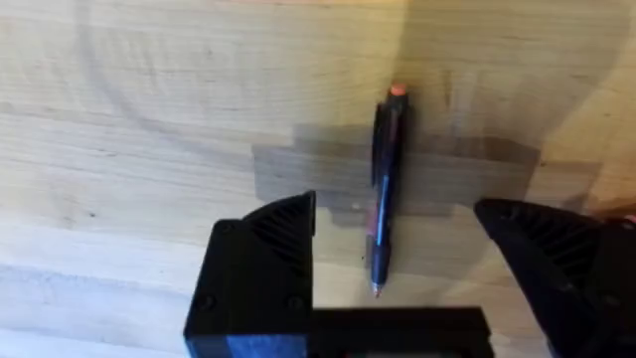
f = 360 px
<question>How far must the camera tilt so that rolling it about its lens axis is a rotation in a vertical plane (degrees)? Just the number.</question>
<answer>58</answer>
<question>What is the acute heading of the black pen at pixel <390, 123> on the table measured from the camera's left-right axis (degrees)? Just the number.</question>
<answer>89</answer>
